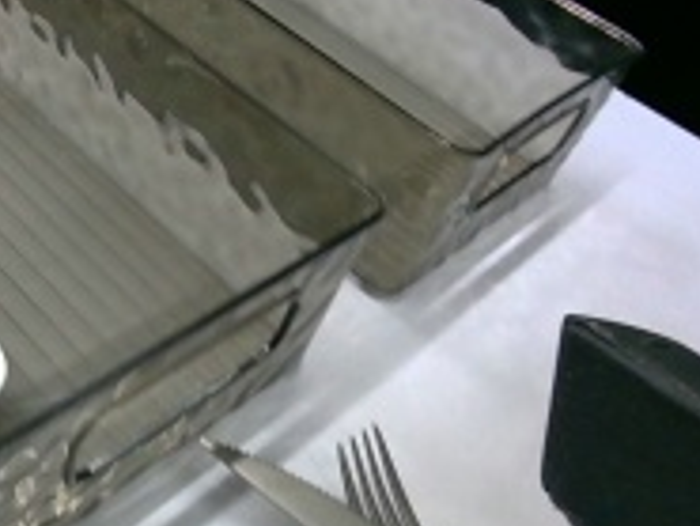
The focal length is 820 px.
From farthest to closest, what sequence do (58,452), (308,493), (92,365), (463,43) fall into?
(463,43), (92,365), (308,493), (58,452)

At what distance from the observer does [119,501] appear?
0.775 ft

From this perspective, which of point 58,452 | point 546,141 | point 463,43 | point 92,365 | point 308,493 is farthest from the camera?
point 463,43

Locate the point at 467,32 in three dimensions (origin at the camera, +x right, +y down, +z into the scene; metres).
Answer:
(0.056, -0.115, 0.435)

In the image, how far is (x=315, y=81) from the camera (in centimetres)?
30.8

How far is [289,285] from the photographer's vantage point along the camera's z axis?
0.740 ft

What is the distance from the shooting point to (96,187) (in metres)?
0.32

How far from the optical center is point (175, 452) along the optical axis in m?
0.26

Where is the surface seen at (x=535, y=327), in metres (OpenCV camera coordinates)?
(0.074, 0.027, 0.359)

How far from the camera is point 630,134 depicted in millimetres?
497

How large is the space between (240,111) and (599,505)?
0.669 ft

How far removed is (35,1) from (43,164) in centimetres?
6.4

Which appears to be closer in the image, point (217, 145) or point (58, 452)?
point (58, 452)

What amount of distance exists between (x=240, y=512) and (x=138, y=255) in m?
0.11

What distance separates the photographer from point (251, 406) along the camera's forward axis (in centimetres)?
27.9

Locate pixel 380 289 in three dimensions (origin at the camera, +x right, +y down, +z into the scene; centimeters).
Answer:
(1.1, 1.1, 33.8)

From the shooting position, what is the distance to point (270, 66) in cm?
31.8

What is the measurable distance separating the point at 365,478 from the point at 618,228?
215 millimetres

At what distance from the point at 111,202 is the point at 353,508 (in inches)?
6.13

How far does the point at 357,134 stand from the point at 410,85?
6.44 inches

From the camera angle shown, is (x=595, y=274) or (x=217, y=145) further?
(x=595, y=274)

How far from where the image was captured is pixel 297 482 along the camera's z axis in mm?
244

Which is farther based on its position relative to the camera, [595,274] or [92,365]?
[595,274]
